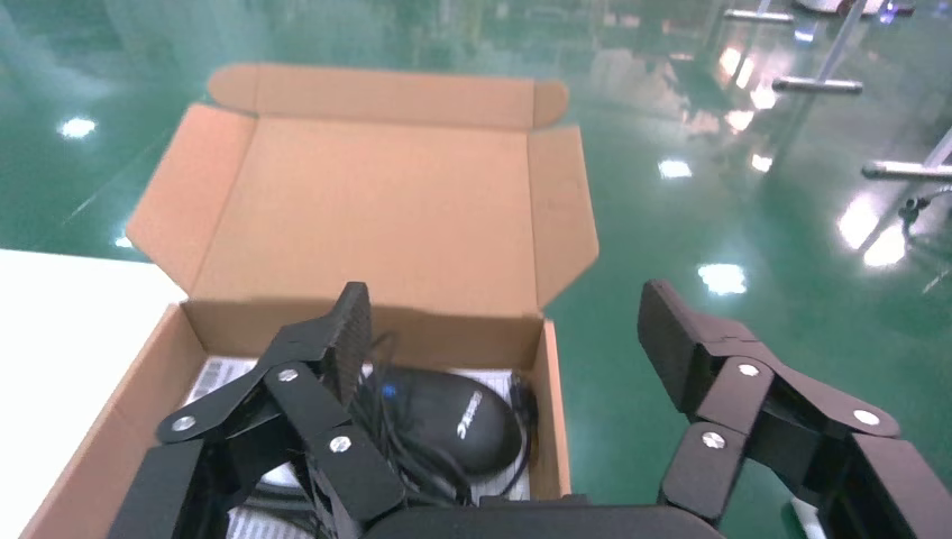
| the black mouse est. width (m) | 0.05 |
| the black mouse range from camera (m) | 0.28 |
| the black mouse long side (m) | 0.09 |
